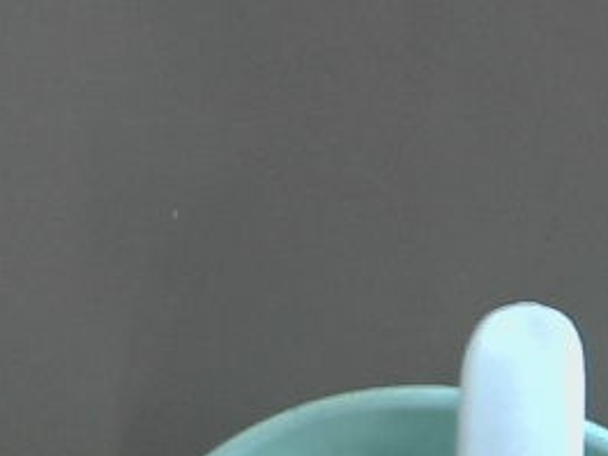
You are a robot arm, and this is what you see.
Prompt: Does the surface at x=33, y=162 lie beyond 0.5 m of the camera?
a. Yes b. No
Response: b. No

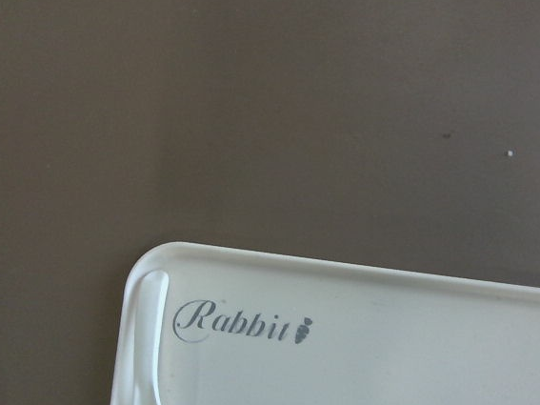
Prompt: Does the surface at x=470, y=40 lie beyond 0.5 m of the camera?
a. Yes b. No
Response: b. No

